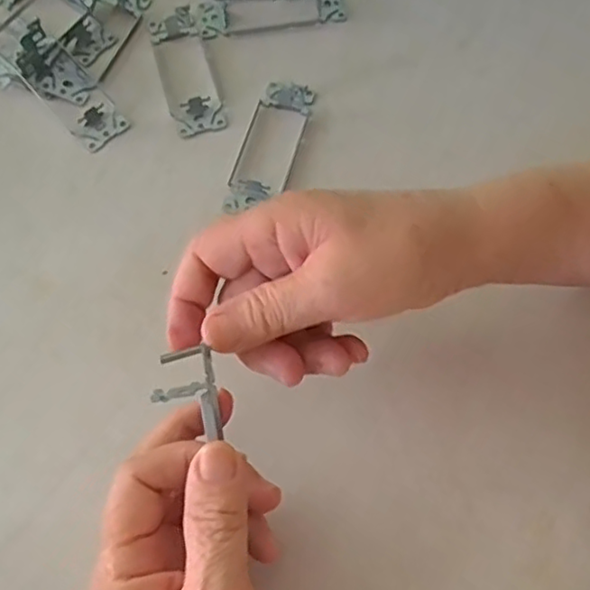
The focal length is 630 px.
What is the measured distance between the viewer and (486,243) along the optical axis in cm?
27.6

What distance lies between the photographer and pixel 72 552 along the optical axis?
32.2cm

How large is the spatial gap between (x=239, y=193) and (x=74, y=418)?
0.167 meters

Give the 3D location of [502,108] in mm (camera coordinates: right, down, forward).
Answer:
(140, -125, 423)

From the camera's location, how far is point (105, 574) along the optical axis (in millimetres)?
245

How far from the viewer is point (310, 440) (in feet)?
1.097

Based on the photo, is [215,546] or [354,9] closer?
[215,546]

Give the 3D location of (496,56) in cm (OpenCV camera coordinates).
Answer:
(14.2, -16.8, 44.3)

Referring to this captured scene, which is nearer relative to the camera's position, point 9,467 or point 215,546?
point 215,546

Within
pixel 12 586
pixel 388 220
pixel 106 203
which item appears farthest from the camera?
pixel 106 203

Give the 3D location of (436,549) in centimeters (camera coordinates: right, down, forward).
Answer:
(7.2, 13.0, 32.1)

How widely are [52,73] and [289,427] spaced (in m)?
0.294

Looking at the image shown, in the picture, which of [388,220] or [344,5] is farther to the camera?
[344,5]

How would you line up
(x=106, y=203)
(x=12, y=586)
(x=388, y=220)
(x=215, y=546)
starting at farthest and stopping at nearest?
(x=106, y=203) → (x=12, y=586) → (x=388, y=220) → (x=215, y=546)

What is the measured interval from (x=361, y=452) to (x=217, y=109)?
24.5 centimetres

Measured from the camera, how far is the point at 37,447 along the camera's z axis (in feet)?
1.133

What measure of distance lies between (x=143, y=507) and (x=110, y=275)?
0.545 ft

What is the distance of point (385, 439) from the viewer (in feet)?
1.112

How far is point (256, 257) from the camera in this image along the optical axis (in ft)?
0.942

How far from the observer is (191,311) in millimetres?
296

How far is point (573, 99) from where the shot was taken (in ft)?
1.416

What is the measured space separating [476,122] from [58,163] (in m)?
0.277

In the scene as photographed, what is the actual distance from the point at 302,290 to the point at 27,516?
7.72 inches
